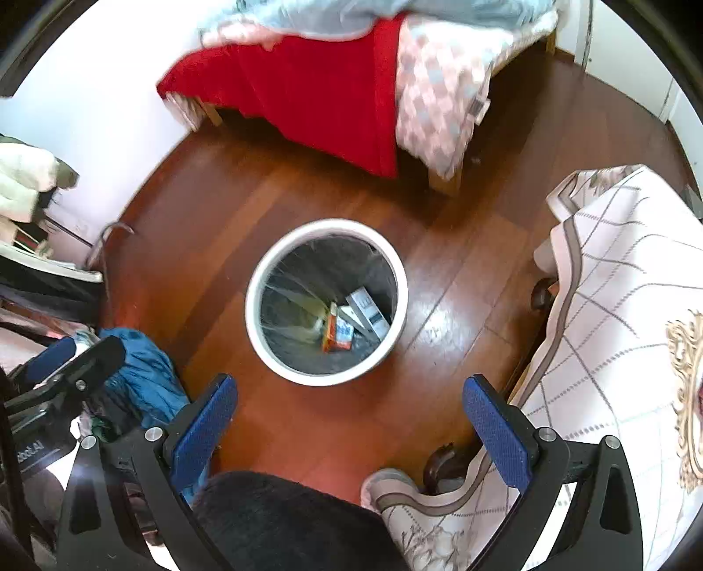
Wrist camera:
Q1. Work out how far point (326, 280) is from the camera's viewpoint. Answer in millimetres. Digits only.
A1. 519

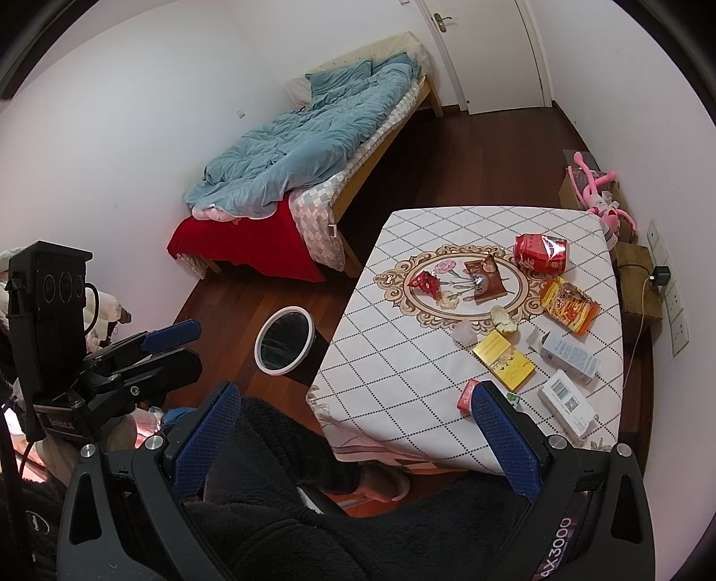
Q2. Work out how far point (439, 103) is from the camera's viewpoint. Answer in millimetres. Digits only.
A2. 1963

